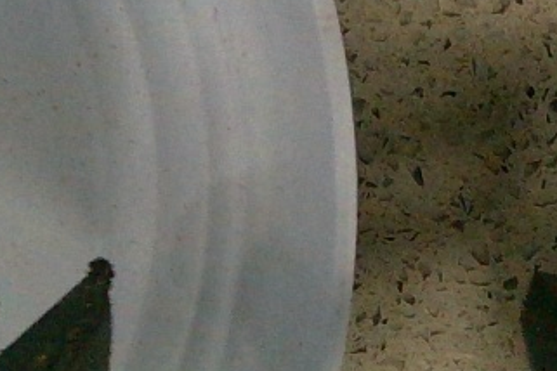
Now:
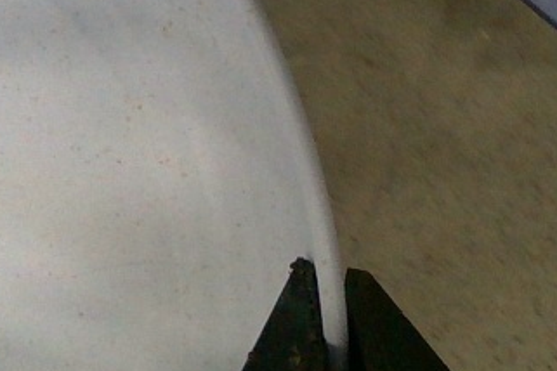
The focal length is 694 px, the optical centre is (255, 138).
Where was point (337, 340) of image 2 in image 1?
on the gripper
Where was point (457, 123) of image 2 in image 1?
out of view
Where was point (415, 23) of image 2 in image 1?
out of view
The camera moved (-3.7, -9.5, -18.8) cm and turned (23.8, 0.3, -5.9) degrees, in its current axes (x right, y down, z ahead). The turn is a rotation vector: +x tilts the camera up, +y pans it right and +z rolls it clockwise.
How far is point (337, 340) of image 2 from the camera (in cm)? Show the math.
In image 1: it moves with the camera, so can't triangulate
Depth by eye ≈ 8.4 cm
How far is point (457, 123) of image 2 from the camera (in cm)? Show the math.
In image 1: out of view, so can't triangulate
Depth by eye ≈ 35.8 cm
